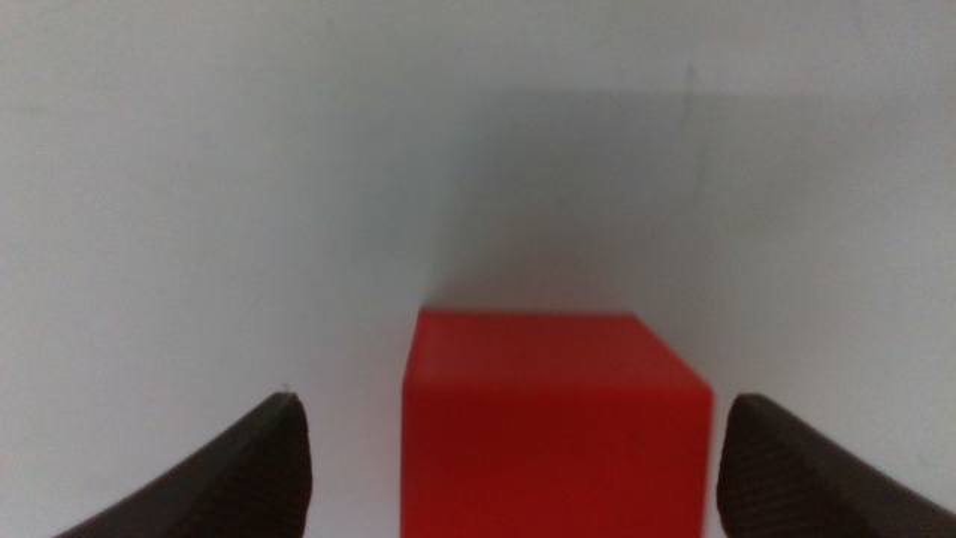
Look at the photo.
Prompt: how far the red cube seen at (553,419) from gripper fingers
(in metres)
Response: 0.017 metres

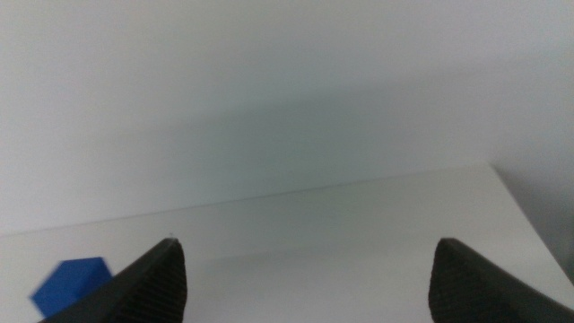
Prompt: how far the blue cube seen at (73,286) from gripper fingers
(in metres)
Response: 0.336 metres

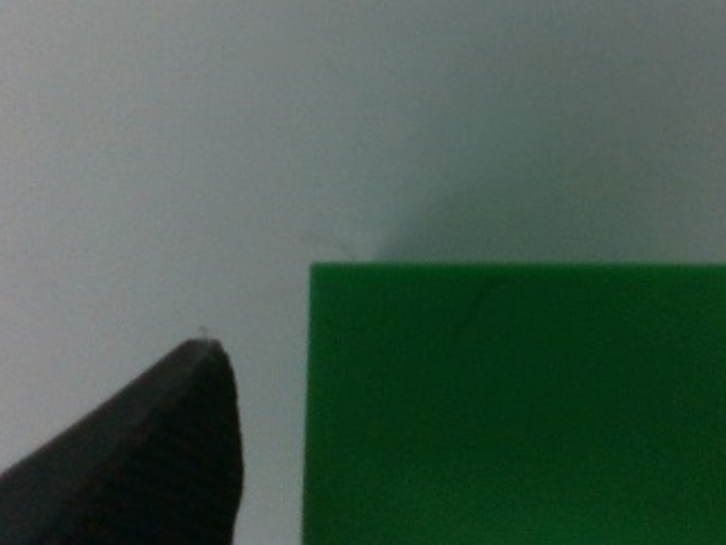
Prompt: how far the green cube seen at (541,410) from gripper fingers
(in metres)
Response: 0.008 metres

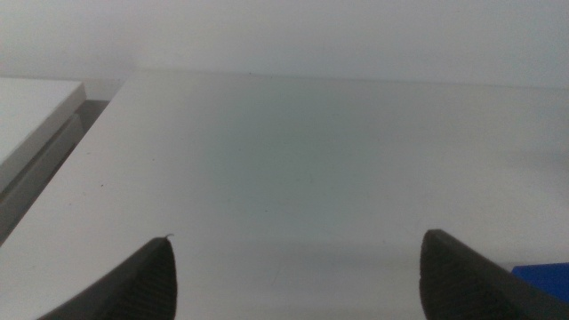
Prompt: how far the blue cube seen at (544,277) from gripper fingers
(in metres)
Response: 0.219 metres

